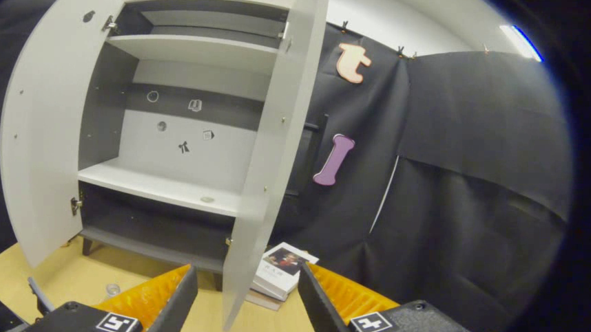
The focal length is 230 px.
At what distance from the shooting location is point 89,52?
0.279 metres

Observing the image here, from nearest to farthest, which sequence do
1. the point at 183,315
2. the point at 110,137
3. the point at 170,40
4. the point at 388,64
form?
the point at 183,315, the point at 170,40, the point at 110,137, the point at 388,64

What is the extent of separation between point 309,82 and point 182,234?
0.699 m

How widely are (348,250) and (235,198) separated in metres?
0.950

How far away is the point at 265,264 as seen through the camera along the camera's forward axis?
64.3 cm

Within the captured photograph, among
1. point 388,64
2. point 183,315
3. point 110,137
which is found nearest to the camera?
point 183,315

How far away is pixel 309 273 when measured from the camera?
12.6 cm

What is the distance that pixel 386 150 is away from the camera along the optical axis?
45.99 inches

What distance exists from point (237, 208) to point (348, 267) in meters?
1.087

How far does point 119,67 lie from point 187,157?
43.7cm

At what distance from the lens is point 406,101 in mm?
1144

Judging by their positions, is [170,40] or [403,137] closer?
[170,40]

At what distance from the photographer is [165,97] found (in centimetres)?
63.3

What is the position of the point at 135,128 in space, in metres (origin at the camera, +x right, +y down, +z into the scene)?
(-0.555, -0.170, 0.622)

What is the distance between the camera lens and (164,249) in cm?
54.5

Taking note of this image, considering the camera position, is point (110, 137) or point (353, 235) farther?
point (353, 235)

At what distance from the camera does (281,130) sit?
0.910 feet

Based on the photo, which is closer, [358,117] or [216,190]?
[216,190]

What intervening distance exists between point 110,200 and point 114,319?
812 mm

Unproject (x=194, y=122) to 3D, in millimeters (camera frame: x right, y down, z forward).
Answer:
(-335, -175, 683)

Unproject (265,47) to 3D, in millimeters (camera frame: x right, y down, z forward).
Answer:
(-50, -313, 442)

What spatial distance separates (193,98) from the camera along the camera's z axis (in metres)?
0.662

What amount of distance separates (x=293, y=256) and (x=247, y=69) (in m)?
0.746
